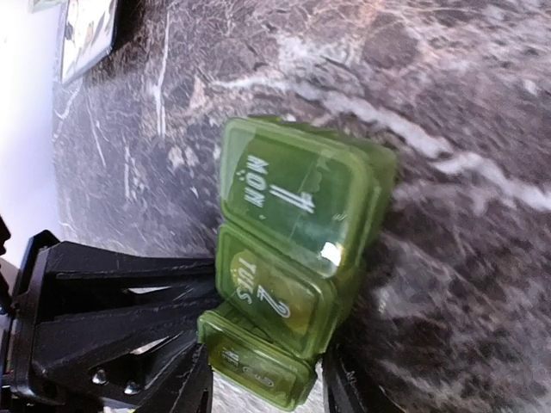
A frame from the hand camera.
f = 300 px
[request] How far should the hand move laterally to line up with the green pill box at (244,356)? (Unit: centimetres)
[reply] The left/right displacement of the green pill box at (244,356) relative to the tool tip is 0.7 centimeters left.
